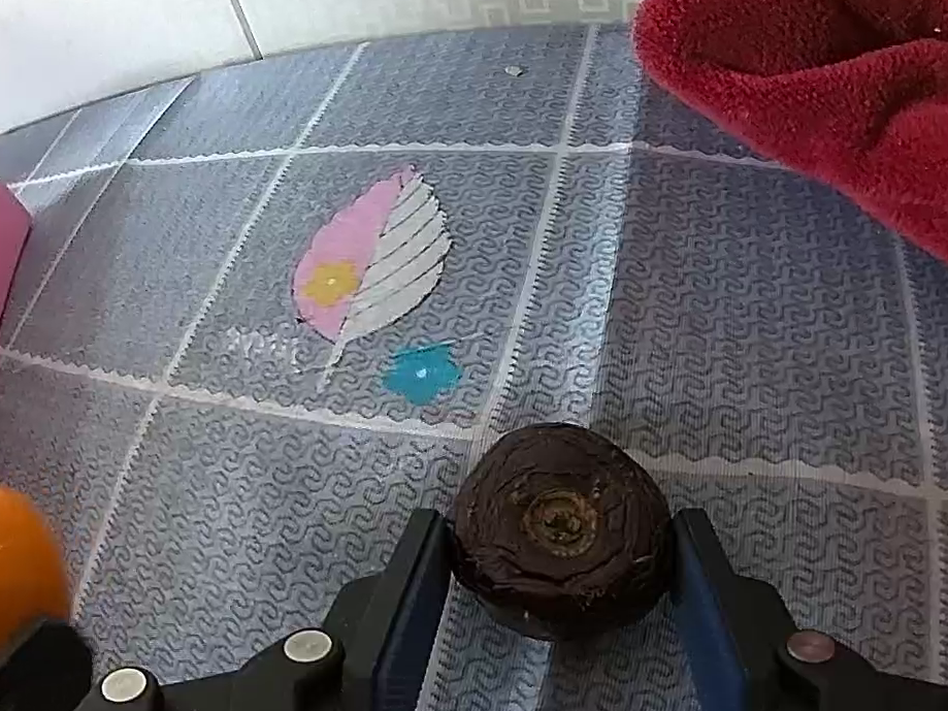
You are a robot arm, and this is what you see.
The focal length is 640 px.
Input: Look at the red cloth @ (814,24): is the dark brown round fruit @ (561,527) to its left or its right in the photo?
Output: left
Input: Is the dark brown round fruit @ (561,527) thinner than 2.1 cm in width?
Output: no
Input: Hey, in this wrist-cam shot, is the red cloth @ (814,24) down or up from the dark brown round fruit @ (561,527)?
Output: up
